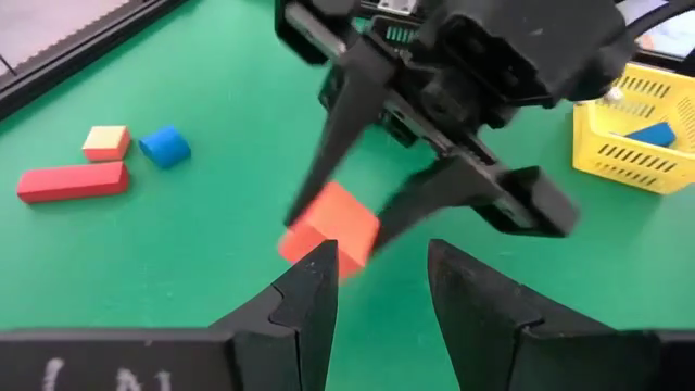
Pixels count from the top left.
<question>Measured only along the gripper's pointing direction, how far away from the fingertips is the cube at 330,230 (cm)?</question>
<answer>Approximately 3.5 centimeters.</answer>
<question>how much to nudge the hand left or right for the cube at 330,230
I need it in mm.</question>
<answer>Best guess: 18 millimeters to the left.</answer>
